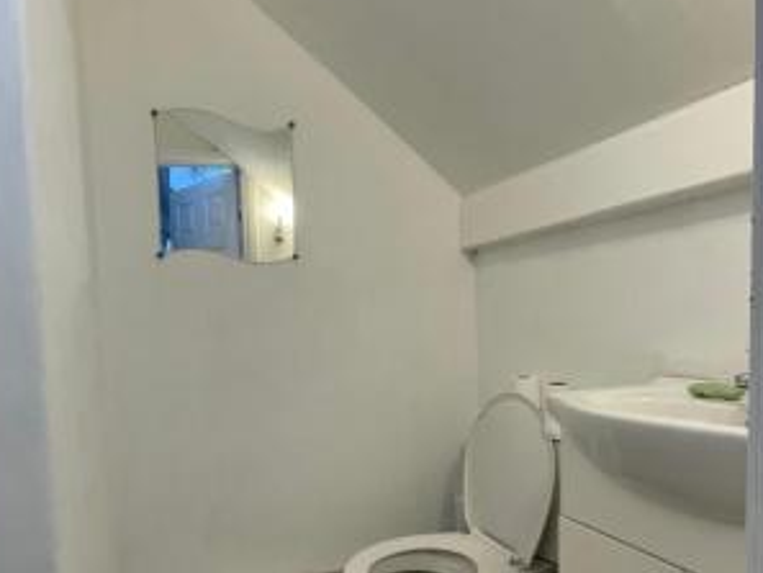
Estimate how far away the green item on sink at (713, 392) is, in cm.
110.6
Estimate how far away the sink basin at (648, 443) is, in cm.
89.1
